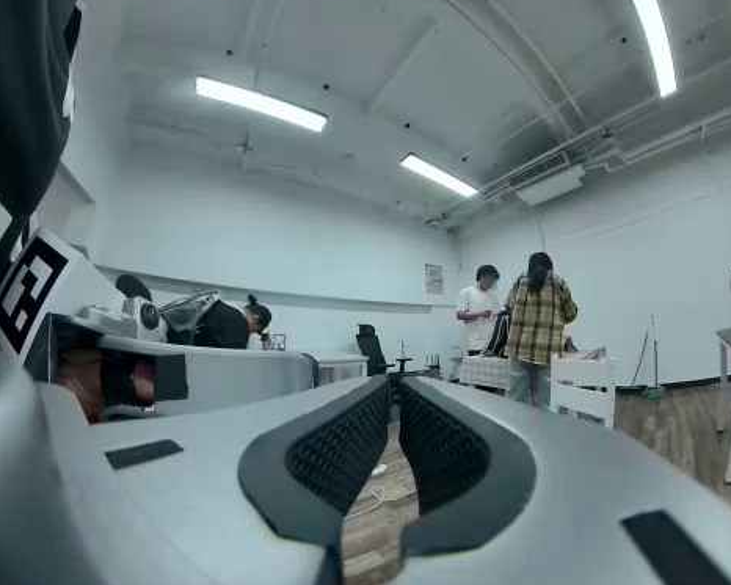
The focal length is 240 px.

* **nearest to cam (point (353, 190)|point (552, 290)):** point (552, 290)
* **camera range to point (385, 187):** 345 centimetres
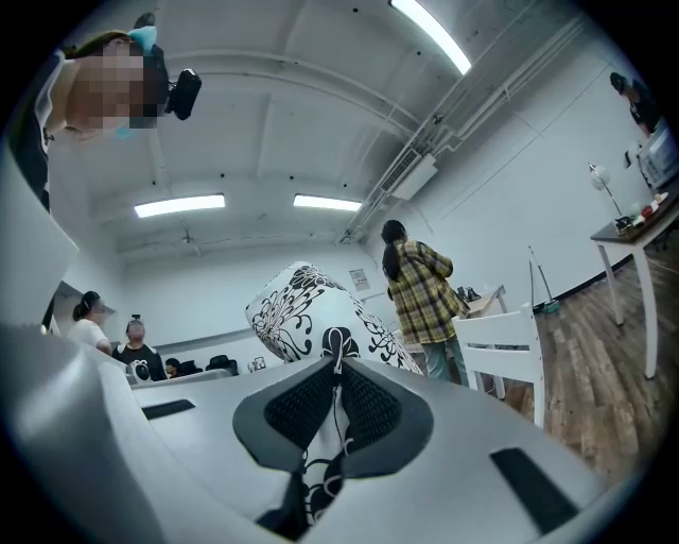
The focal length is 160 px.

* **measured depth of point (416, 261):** 98 centimetres
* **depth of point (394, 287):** 113 centimetres
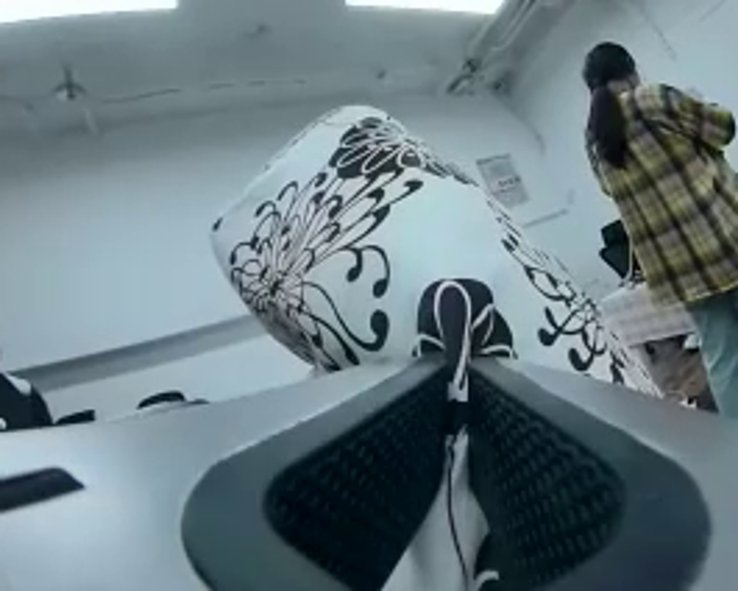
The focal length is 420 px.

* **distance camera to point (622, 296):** 160 centimetres
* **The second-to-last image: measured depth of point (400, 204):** 326 centimetres
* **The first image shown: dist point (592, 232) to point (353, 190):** 351 centimetres
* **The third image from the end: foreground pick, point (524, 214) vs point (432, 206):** point (524, 214)
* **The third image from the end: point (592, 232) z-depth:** 225 centimetres
